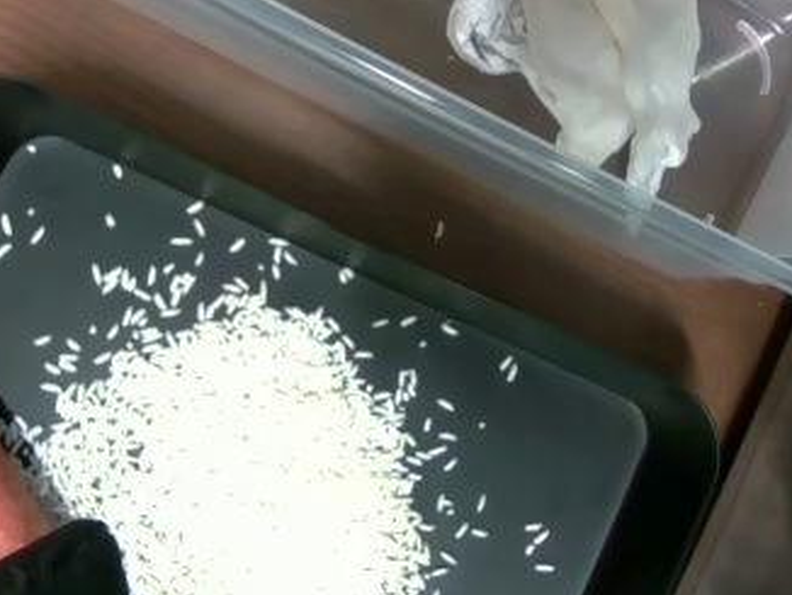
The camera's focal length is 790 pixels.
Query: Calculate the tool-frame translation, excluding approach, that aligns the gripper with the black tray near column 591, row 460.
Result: Right: 3.8 cm and down: 11.9 cm.
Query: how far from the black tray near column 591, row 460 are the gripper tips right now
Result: Approximately 20.9 cm.
